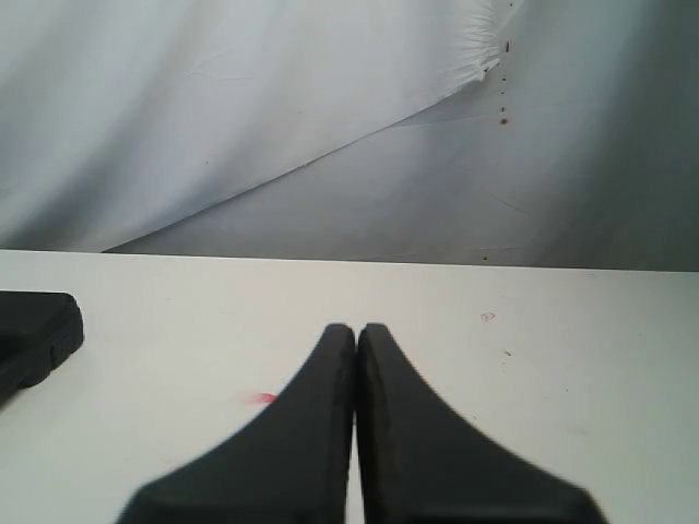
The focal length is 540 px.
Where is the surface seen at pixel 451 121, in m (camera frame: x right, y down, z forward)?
(0.169, -0.195, 0.891)

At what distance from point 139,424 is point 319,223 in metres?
0.603

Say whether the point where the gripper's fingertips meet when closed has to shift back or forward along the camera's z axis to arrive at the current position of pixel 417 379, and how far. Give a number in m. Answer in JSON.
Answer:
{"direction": "back", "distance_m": 0.029}

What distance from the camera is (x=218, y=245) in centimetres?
106.4

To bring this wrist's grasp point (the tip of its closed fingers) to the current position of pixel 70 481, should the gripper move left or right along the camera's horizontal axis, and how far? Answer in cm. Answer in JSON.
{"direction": "left", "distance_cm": 20.1}

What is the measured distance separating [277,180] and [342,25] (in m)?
0.290

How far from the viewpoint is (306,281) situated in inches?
26.92

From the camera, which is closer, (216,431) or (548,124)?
(216,431)

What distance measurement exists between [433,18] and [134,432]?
2.255 feet

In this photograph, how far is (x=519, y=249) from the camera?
38.06 inches

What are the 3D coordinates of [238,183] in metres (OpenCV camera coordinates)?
(-0.203, -0.102, 0.988)

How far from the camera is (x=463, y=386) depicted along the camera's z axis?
0.475m

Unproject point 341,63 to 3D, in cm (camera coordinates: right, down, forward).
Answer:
(-1.2, -28.2, 86.6)

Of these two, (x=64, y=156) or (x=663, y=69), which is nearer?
(x=663, y=69)

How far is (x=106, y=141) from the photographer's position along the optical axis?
3.203 ft

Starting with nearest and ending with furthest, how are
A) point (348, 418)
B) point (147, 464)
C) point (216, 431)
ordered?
point (348, 418) → point (147, 464) → point (216, 431)

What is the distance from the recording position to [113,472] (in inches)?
15.61

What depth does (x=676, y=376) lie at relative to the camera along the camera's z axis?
481mm

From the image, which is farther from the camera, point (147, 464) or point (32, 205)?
point (32, 205)

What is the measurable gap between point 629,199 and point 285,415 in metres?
0.956

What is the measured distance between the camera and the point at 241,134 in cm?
94.6

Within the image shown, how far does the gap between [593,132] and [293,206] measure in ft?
1.720

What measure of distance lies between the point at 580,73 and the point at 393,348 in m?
0.859

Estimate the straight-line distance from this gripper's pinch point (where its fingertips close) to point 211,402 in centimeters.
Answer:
38.2

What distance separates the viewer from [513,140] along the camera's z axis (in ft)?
2.918

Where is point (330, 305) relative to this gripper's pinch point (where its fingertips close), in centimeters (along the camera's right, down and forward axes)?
(-2.3, 4.2, 50.3)

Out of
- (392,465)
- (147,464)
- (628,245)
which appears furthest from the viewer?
(628,245)
